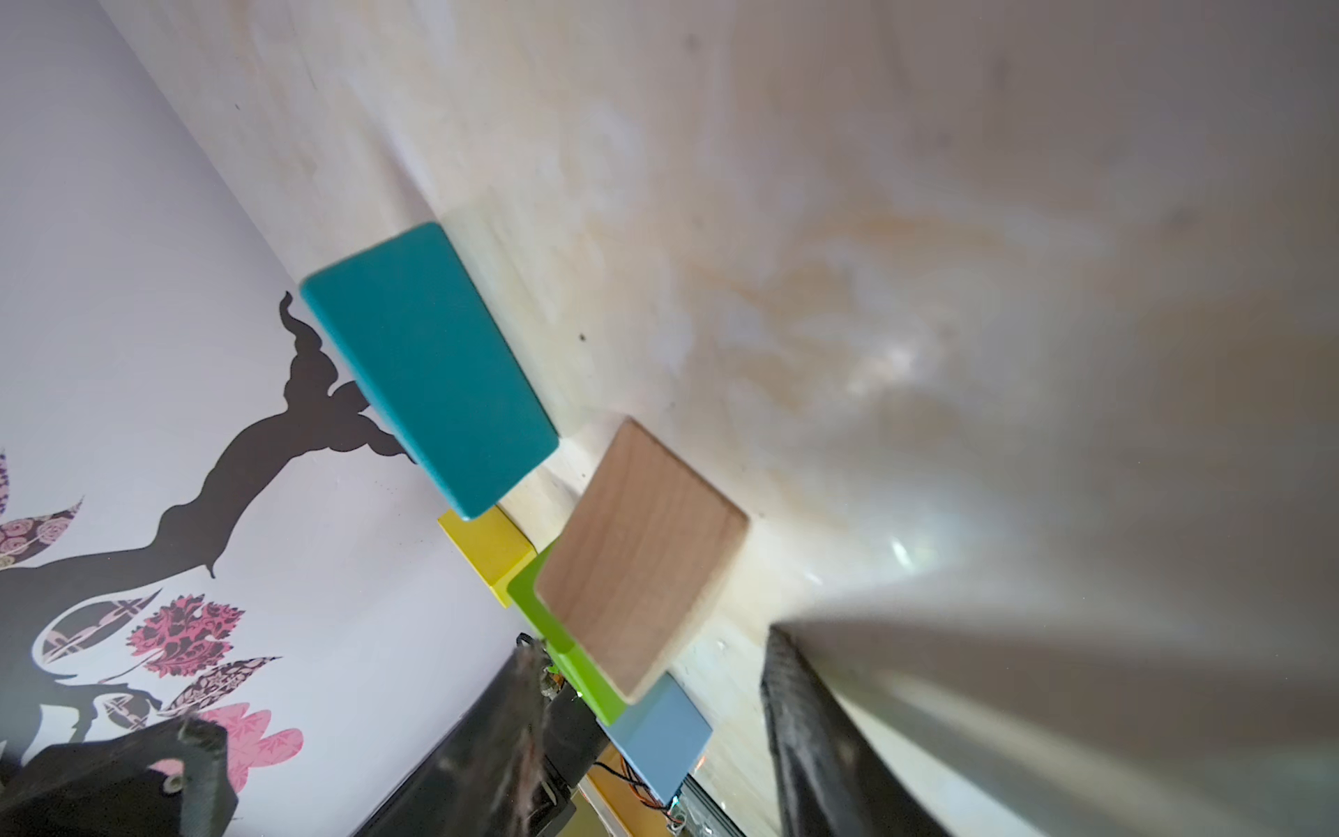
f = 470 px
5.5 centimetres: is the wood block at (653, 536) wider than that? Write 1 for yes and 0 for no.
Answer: 0
